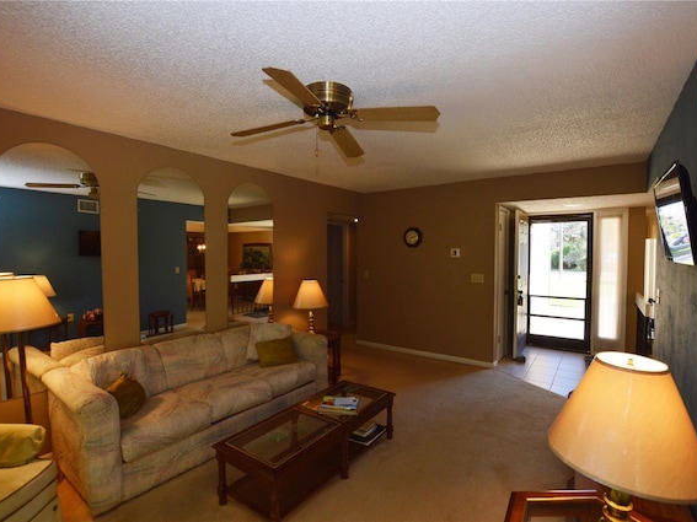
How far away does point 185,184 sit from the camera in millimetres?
3508

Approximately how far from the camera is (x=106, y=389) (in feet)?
8.13

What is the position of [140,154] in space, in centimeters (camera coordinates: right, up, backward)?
(-178, 92, -313)

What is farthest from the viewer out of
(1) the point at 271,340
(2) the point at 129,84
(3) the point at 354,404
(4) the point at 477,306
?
(4) the point at 477,306

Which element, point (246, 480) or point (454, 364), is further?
point (454, 364)

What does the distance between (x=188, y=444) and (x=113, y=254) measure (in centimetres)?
162

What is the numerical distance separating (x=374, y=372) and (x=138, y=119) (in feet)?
11.9

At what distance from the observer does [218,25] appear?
1546 millimetres

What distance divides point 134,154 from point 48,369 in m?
1.77

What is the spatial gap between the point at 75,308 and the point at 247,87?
2159mm

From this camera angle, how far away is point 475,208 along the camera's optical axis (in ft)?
15.8

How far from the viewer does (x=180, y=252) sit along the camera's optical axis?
3492 mm

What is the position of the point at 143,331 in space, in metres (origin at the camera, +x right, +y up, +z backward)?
(-1.80, -0.62, -3.20)

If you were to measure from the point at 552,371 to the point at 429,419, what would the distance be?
2.34 metres

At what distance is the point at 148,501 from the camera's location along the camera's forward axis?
2.21 meters

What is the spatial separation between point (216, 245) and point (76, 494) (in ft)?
7.22

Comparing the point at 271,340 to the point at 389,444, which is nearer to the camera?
the point at 389,444

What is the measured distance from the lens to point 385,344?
18.7 ft

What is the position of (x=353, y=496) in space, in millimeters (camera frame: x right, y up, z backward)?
(33, -1482, -2252)

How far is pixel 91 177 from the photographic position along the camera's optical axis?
2.87 m

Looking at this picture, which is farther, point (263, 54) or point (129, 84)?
point (129, 84)

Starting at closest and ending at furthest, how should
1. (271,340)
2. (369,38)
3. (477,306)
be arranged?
(369,38), (271,340), (477,306)

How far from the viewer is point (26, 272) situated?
2607 mm
